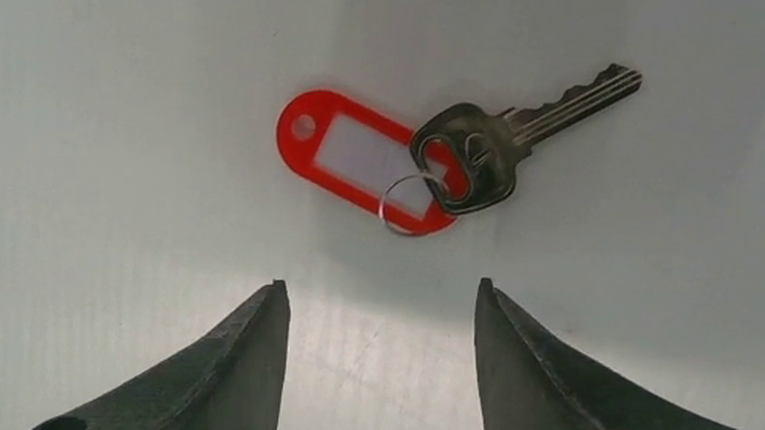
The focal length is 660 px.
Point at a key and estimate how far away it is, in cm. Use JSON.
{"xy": [491, 141], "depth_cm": 15.5}
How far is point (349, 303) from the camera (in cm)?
17.4
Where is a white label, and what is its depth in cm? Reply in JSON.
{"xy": [360, 156], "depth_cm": 16.3}
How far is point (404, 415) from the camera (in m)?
0.180
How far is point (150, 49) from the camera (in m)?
0.168
